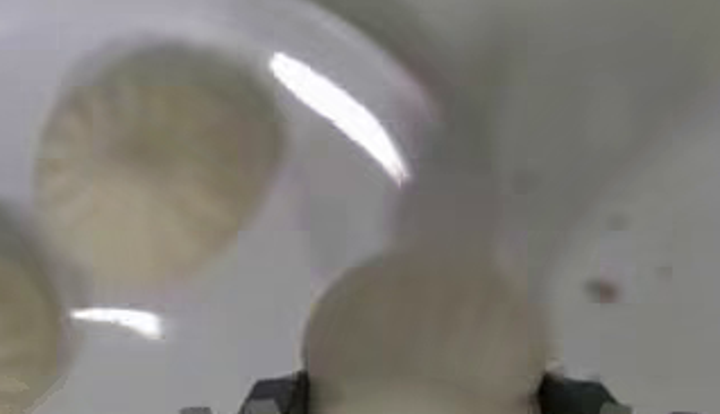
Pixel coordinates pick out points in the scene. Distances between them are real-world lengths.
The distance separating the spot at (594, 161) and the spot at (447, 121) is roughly 0.070 m.
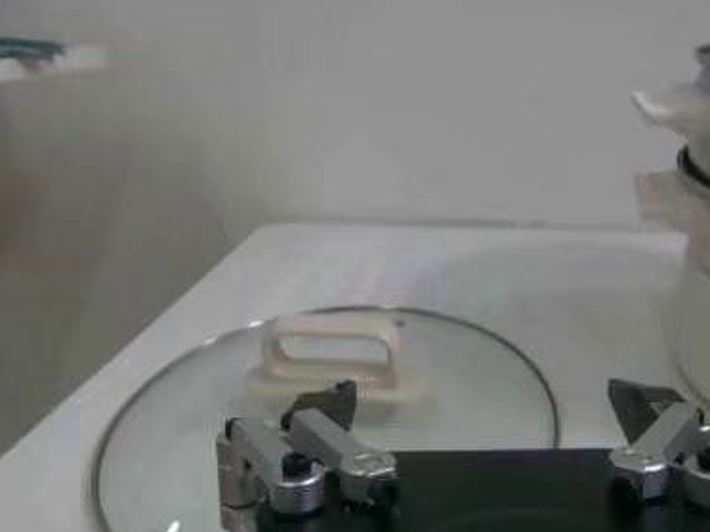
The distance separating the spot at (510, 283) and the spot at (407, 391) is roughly 0.231 m.
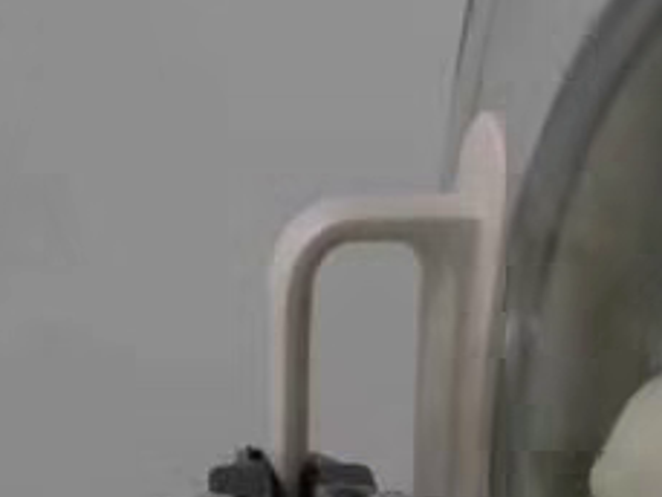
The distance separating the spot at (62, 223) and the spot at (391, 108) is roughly 0.180 m.
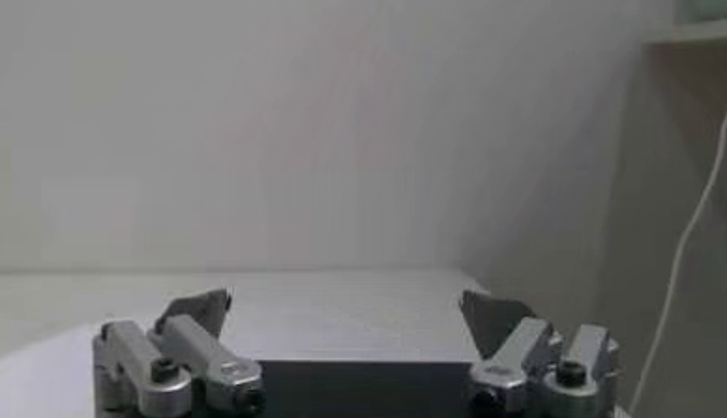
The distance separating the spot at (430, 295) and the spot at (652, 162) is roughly 0.339 m.
